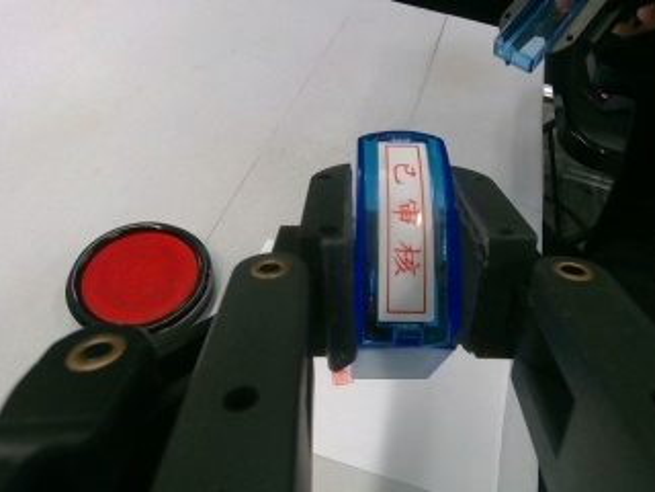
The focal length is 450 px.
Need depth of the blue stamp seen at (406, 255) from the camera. 8.1cm
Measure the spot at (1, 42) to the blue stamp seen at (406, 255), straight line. 41.9cm
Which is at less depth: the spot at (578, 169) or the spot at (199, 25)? the spot at (199, 25)
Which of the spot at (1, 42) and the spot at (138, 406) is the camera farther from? the spot at (1, 42)
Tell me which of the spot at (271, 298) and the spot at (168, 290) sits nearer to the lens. the spot at (271, 298)
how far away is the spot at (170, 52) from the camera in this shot 37.4cm
